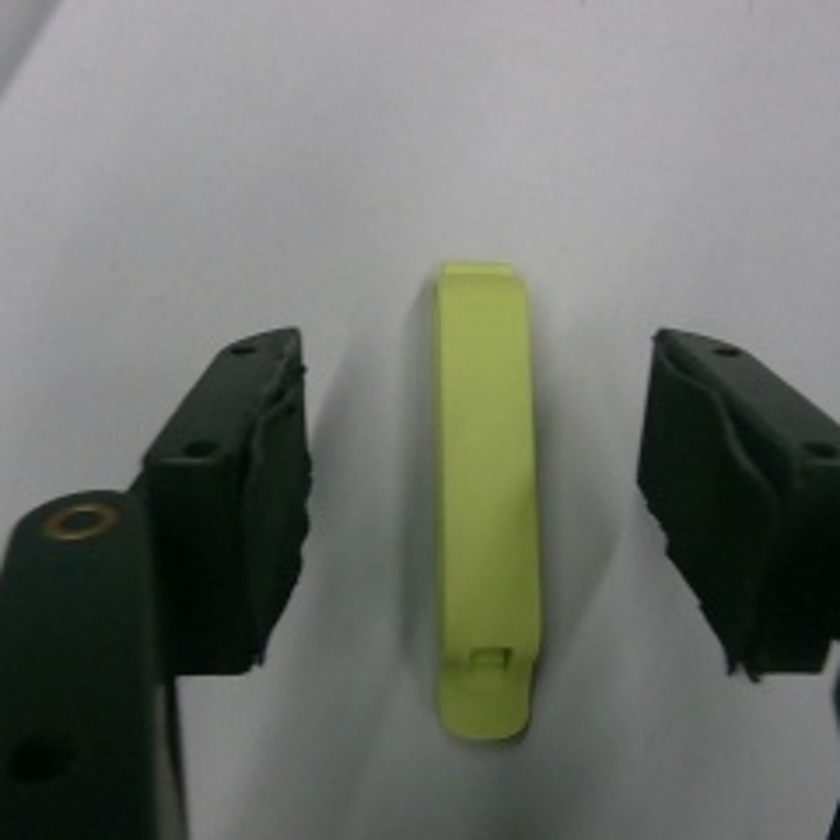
1. Longest visible extent of the small yellow-green plastic strip?
[1] 5 inches
[2] 8 inches
[3] 3 inches
[4] 4 inches
[3]
2. Report the depth value at the small yellow-green plastic strip.
[1] 4 inches
[2] 3 inches
[1]
